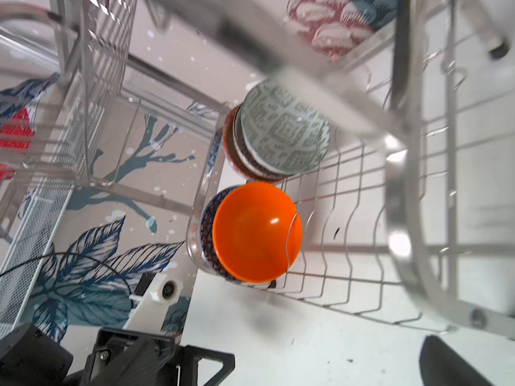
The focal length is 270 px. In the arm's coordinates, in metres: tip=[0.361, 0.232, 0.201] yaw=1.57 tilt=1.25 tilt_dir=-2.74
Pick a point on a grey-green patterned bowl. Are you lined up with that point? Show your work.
Grey-green patterned bowl: pixel (283, 132)
Going straight down, the gripper lands at: (485, 367)
Gap right in the image ≈ -0.124 m
Gap up in the image ≈ 0.271 m
Image right, in the arm's axes = (cos(yaw), sin(yaw)) = (cos(1.57), sin(1.57)) = (0.001, 1.000)
Image up, in the arm's axes = (-sin(yaw), cos(yaw)) = (-1.000, 0.001)
Move = gap right × image right + gap up × image up = -0.124 × (0.001, 1.000) + 0.271 × (-1.000, 0.001) = (-0.271, -0.124) m
New position = tip + move = (0.361, 0.232) + (-0.271, -0.124) = (0.090, 0.108) m
Length of the move = √((-0.271)² + (-0.124)²) = 0.298 m
Lined up (within 0.02 m)? 0.298 ≥ 0.02, so no
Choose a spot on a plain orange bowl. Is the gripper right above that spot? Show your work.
Plain orange bowl: pixel (256, 232)
Going straight down, the gripper lands at: (485, 367)
Gap right in the image ≈ -0.181 m
Gap up in the image ≈ 0.146 m
Image right, in the arm's axes = (cos(yaw), sin(yaw)) = (cos(1.57), sin(1.57)) = (0.001, 1.000)
Image up, in the arm's axes = (-sin(yaw), cos(yaw)) = (-1.000, 0.001)
Move = gap right × image right + gap up × image up = -0.181 × (0.001, 1.000) + 0.146 × (-1.000, 0.001) = (-0.146, -0.181) m
New position = tip + move = (0.361, 0.232) + (-0.146, -0.181) = (0.215, 0.051) m
Length of the move = √((-0.146)² + (-0.181)²) = 0.233 m
Lined up (within 0.02 m)? 0.233 ≥ 0.02, so no
